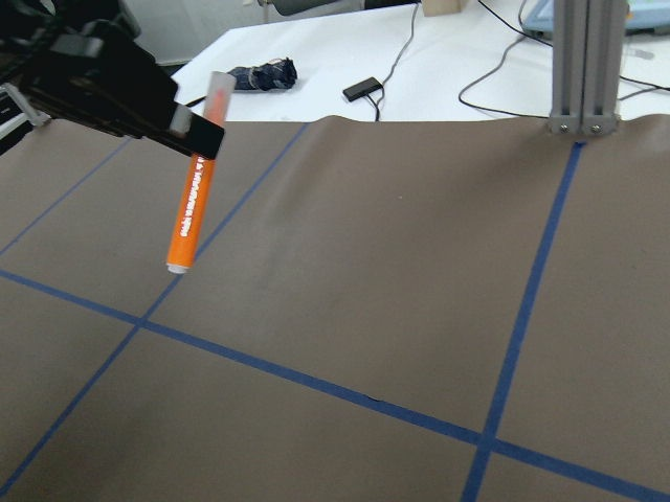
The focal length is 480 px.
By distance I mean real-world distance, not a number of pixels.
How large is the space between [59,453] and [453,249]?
438 mm

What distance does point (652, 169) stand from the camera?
0.48m

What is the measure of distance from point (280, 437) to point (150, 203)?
47.9cm

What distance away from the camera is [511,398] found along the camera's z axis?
0.37 m

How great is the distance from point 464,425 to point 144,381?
323 millimetres

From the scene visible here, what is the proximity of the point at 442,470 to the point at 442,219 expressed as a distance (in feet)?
0.86

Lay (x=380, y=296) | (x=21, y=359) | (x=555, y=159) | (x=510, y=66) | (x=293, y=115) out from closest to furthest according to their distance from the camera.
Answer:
(x=380, y=296)
(x=555, y=159)
(x=21, y=359)
(x=510, y=66)
(x=293, y=115)

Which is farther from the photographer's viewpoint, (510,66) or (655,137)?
(510,66)

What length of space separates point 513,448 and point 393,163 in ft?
1.24

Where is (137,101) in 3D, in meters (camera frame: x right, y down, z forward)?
(-0.101, -0.075, 0.247)

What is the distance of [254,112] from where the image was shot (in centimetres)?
110.5

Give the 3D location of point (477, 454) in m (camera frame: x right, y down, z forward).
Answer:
(0.103, 0.149, 0.349)

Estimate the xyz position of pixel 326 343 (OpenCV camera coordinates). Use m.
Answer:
(-0.009, 0.090, 0.460)

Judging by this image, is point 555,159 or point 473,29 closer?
point 555,159

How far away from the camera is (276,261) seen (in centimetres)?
56.2

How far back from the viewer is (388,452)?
0.37 m

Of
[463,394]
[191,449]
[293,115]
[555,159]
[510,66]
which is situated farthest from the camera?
[293,115]

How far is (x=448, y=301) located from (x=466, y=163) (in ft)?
0.67

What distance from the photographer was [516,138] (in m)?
0.58

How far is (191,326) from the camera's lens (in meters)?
0.53

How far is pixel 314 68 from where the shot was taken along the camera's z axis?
1.17m

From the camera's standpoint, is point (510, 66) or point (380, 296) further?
point (510, 66)

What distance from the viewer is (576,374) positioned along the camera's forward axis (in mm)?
365
